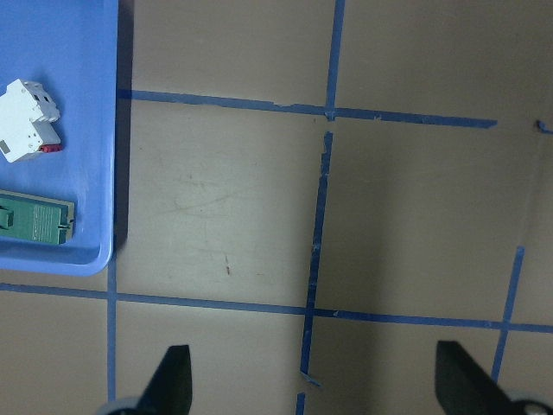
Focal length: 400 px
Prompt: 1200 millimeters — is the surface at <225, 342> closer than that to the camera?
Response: yes

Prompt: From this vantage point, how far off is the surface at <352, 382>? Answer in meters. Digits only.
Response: 0.507

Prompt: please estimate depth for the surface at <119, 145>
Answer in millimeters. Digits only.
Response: 448

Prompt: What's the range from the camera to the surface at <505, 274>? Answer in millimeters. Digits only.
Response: 478

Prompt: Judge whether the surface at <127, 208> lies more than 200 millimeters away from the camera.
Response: yes

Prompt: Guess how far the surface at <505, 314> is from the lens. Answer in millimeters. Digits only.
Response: 488

